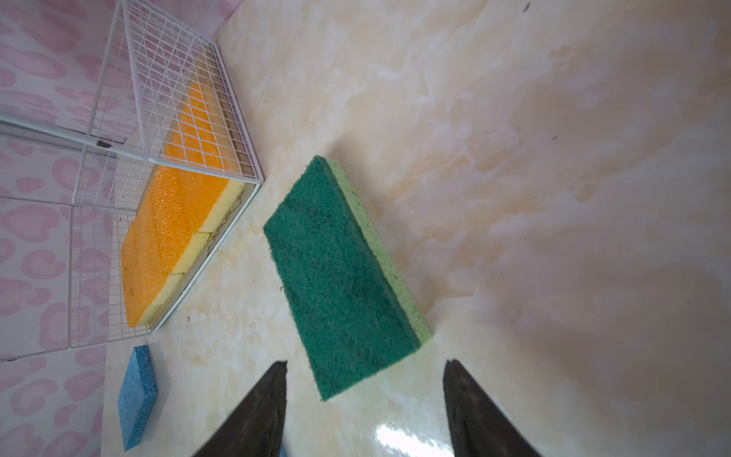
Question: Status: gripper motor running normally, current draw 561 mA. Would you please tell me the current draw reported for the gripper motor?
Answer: The gripper motor's reported current draw is 561 mA.

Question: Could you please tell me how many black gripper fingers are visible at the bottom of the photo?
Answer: There are two black gripper fingers visible.

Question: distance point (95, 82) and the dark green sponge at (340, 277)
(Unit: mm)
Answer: Roughly 573 mm.

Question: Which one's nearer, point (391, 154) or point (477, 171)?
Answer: Point (477, 171).

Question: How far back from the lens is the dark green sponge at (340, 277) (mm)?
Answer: Roughly 140 mm.

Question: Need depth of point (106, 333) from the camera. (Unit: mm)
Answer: Roughly 602 mm.

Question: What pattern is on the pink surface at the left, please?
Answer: Heart shapes

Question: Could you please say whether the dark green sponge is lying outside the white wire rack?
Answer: Yes, it is outside.

